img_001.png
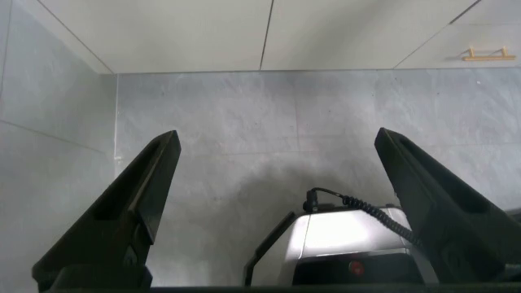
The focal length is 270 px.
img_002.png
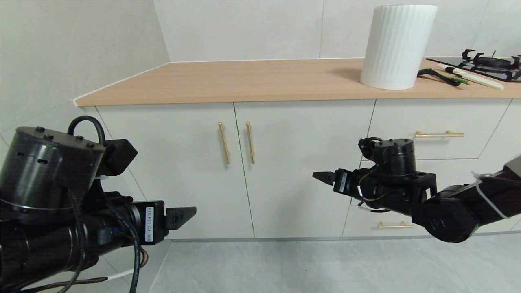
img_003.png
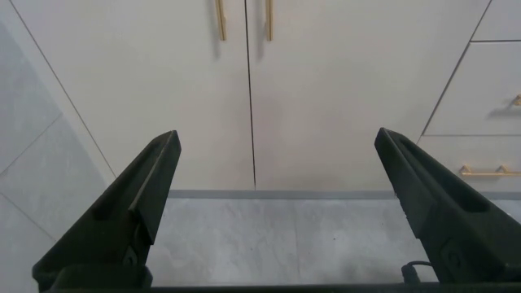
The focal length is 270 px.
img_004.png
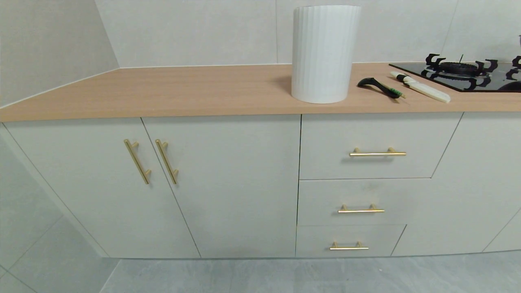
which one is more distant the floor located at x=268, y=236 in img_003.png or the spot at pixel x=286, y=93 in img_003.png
The floor located at x=268, y=236 in img_003.png
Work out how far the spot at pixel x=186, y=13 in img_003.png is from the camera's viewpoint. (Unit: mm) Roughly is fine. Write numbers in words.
Four hundred fifty-three millimetres
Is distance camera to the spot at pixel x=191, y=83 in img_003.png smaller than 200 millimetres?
Nope
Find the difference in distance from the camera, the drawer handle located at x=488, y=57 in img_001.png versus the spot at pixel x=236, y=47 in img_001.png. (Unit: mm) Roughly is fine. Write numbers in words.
One hundred twenty millimetres
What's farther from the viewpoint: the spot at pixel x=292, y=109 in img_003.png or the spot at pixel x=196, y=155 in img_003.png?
The spot at pixel x=196, y=155 in img_003.png
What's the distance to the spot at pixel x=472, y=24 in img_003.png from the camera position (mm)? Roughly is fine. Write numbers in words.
Four hundred sixty-one millimetres
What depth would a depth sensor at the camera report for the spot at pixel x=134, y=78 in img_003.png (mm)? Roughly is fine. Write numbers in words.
Five hundred thirty-five millimetres
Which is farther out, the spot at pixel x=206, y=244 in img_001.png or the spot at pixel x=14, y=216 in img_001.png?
The spot at pixel x=206, y=244 in img_001.png
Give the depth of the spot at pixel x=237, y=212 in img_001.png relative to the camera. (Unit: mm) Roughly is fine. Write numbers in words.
Seven hundred seventy-seven millimetres
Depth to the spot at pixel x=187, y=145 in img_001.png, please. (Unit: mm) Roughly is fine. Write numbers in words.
Seven hundred ninety-three millimetres
